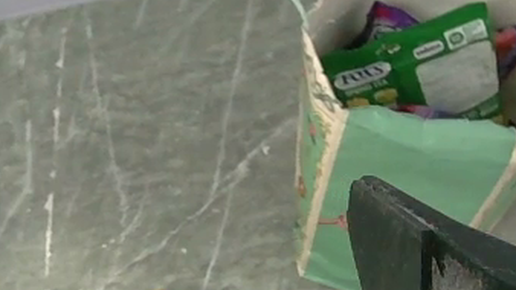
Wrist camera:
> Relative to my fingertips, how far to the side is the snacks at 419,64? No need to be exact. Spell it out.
eighteen centimetres right
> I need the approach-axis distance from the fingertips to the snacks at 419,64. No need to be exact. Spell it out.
twenty-five centimetres
